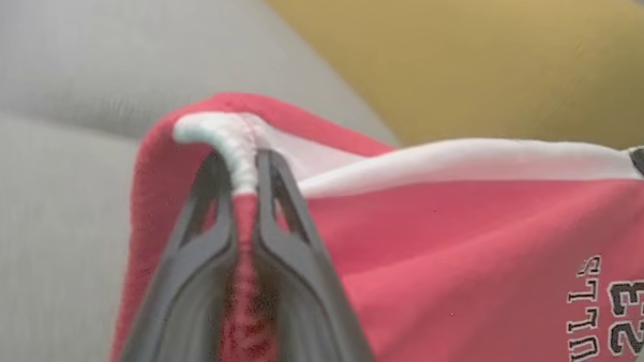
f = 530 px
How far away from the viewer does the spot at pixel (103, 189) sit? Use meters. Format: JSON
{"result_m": 0.307}

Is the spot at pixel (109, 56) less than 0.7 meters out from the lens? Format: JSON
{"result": true}

